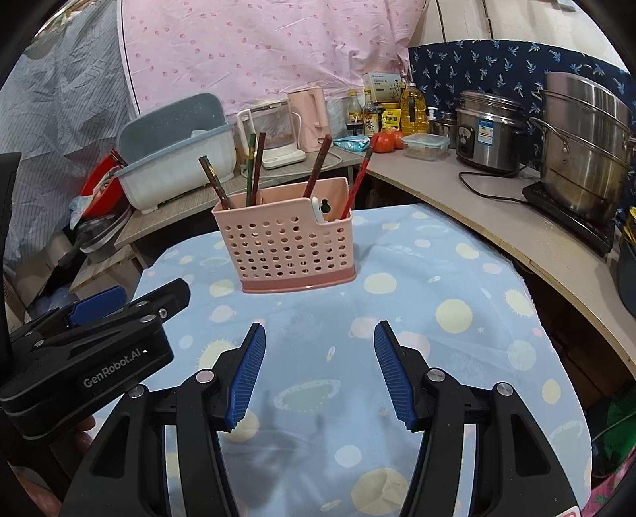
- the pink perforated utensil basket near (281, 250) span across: 17.9 centimeters
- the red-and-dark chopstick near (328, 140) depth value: 25.7 centimeters
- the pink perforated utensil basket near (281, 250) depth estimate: 33.7 centimeters
